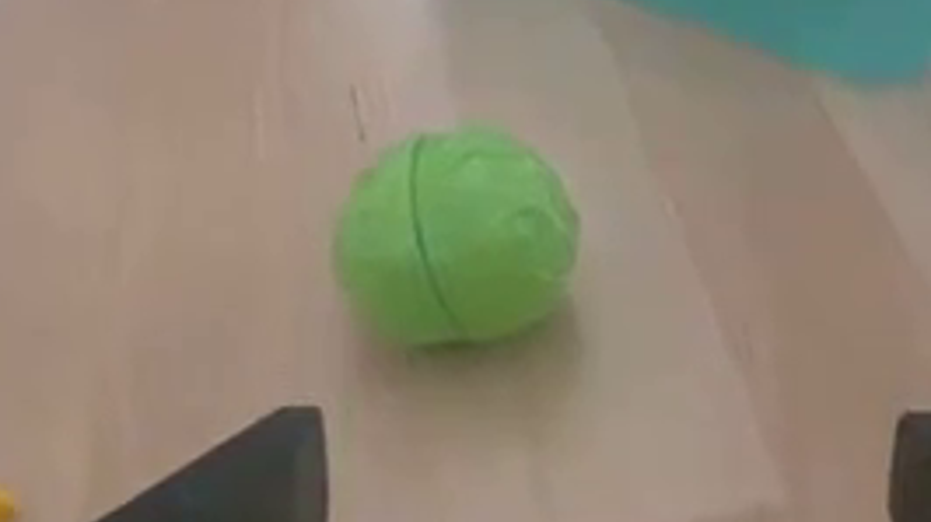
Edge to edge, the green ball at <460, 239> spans 5 cm.
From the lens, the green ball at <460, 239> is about 24 cm away.
